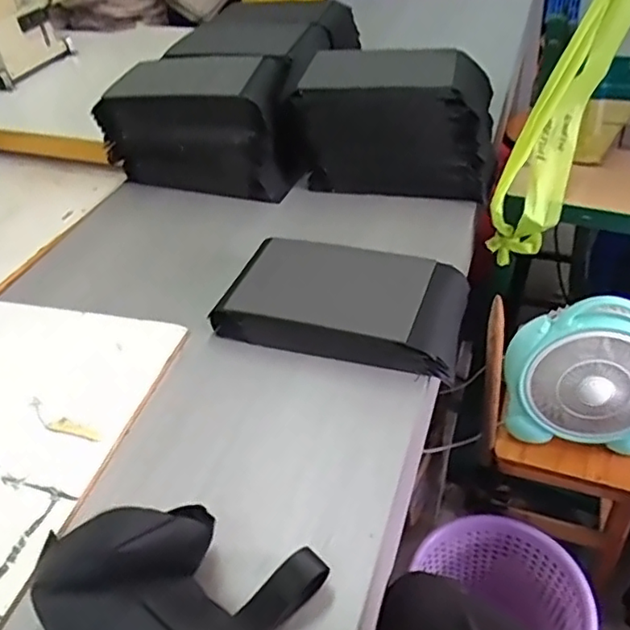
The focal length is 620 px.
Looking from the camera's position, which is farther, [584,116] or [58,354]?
[584,116]

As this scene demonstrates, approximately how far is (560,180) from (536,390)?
0.31 metres

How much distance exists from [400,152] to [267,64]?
27.1 centimetres

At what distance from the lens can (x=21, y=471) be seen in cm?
61.3

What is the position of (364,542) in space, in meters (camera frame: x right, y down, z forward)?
(0.043, 0.198, 0.537)

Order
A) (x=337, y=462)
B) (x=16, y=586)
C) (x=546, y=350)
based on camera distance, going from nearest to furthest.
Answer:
1. (x=16, y=586)
2. (x=337, y=462)
3. (x=546, y=350)

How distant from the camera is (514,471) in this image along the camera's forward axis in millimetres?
954

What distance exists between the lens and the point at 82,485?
0.59m

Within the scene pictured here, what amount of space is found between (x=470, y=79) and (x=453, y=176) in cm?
13.6

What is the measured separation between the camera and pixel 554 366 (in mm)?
869

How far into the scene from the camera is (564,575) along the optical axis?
0.97 metres

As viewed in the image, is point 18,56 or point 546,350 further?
point 18,56

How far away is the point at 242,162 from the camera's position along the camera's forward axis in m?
0.94

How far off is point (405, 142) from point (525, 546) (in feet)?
2.22

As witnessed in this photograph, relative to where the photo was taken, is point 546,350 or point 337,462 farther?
point 546,350

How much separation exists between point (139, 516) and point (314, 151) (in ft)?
2.11

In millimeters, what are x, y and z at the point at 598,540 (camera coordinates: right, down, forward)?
(461, 367, 1005)

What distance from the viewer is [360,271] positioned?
0.78 metres

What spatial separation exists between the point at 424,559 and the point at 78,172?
90.7cm

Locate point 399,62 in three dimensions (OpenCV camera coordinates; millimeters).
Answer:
(122, -364, 888)

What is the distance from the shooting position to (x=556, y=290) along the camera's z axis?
1655mm

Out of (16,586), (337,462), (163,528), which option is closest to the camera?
(163,528)

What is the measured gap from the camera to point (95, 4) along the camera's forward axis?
223.6 cm
